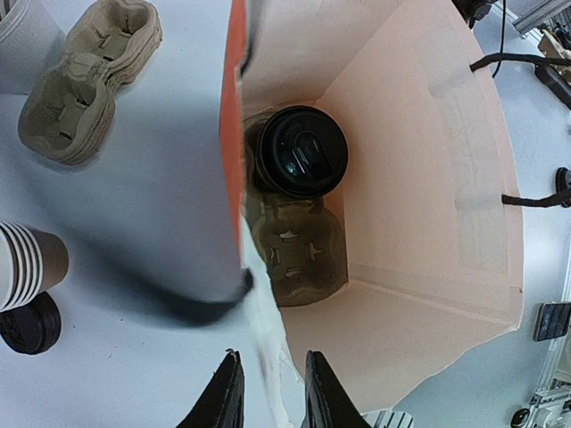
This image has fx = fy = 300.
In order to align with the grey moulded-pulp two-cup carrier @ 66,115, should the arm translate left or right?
left
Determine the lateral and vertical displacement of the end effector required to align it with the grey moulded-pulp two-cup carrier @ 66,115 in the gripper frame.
left by 0.258 metres, up by 0.064 metres
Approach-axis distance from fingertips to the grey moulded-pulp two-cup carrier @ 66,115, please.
0.255 metres
